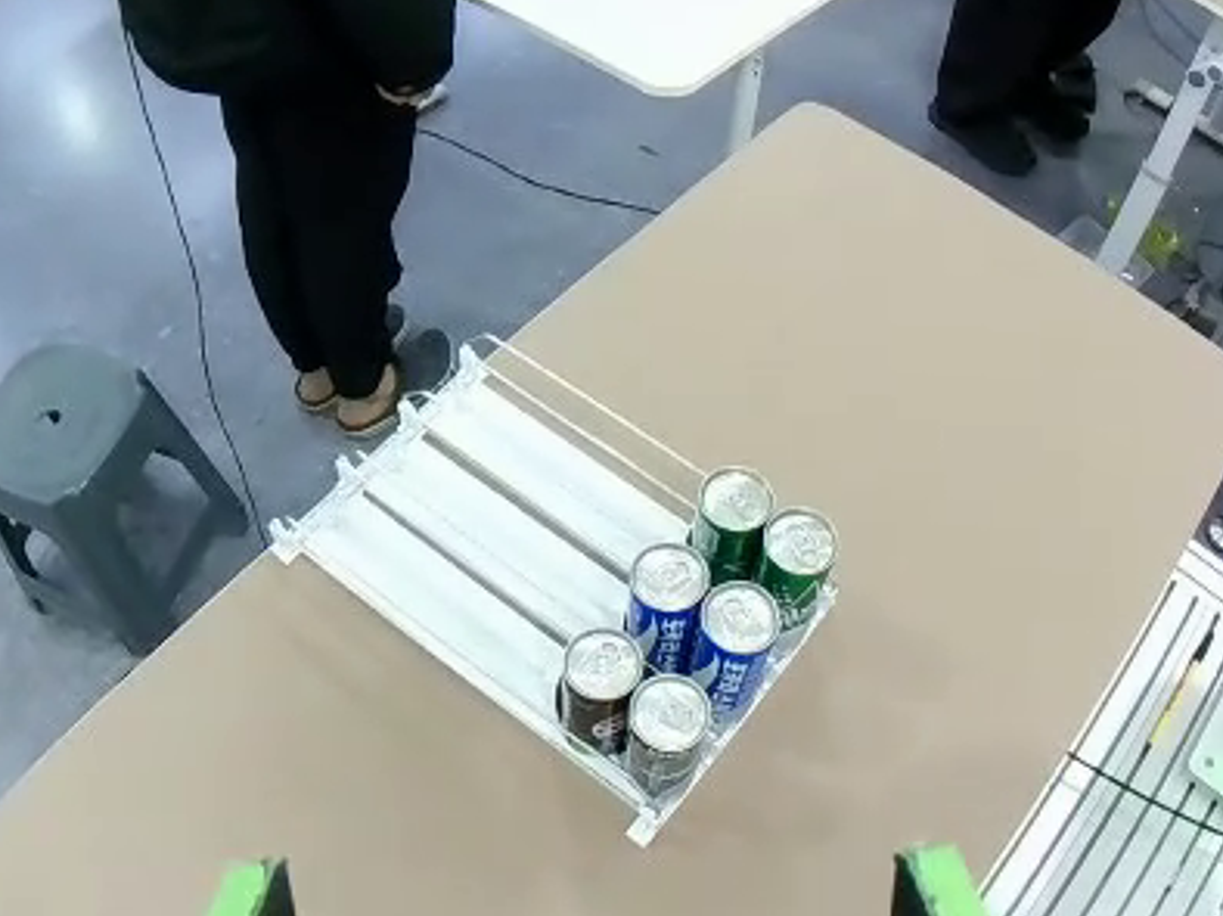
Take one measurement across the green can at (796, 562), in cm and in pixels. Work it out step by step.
True span ≈ 8.3 cm
Endpoints: (788, 629), (803, 512)
Span in the image = √((803 − 788)² + (629 − 512)²) = 118 px
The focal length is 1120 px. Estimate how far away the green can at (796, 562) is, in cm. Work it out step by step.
Depth = focal length × true span ÷ span in the image = 1120 × 8.3 ÷ 118 = 78.8 cm
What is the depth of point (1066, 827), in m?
0.92
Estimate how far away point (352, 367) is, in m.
1.85
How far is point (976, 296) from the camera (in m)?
1.04
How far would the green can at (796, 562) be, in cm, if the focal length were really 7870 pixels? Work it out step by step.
Depth = focal length × true span ÷ span in the image = 7870 × 8.3 ÷ 118 = 553.6 cm
